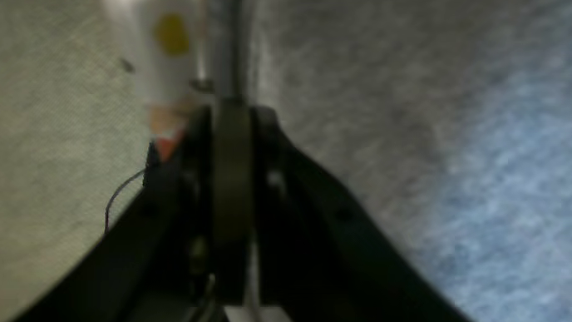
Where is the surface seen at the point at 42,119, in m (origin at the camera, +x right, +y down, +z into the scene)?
(-0.538, -0.092, 0.964)

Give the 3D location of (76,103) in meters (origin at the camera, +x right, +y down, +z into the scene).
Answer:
(-0.452, -0.123, 0.946)

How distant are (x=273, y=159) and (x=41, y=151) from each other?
104.0 cm

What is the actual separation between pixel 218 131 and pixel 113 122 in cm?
92.1

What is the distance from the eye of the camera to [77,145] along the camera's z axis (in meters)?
0.96

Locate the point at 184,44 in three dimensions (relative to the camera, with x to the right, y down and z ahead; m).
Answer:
(-0.030, -0.035, 0.135)

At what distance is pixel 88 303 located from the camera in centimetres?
6.0

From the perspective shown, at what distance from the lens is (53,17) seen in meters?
0.92

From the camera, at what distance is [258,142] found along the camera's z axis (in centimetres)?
9.8

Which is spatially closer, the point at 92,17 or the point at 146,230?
the point at 146,230

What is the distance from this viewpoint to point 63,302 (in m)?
0.06

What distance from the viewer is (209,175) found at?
94 mm

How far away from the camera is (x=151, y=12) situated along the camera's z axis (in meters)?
0.14

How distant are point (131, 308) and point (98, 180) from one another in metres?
1.00

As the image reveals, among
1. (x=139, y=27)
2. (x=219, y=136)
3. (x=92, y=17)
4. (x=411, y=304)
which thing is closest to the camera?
(x=411, y=304)

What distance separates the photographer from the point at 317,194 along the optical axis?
0.282 feet

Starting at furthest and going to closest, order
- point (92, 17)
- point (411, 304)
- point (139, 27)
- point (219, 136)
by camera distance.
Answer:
point (92, 17) → point (139, 27) → point (219, 136) → point (411, 304)

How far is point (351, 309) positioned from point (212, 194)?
3.8cm

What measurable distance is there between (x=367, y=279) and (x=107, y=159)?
980 mm

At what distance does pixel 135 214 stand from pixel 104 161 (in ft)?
3.15

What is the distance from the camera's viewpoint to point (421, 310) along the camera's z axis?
0.06 meters
